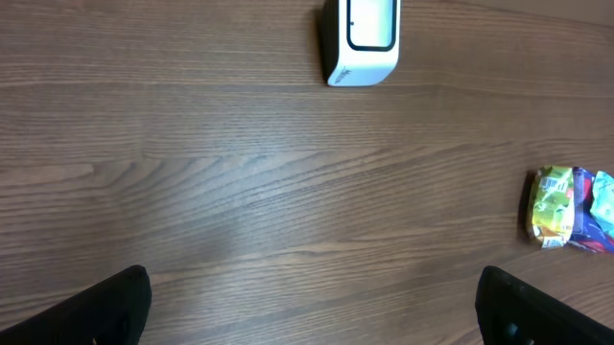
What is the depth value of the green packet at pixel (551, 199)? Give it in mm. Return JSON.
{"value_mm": 510}
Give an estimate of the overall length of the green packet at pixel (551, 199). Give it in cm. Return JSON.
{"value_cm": 13.5}
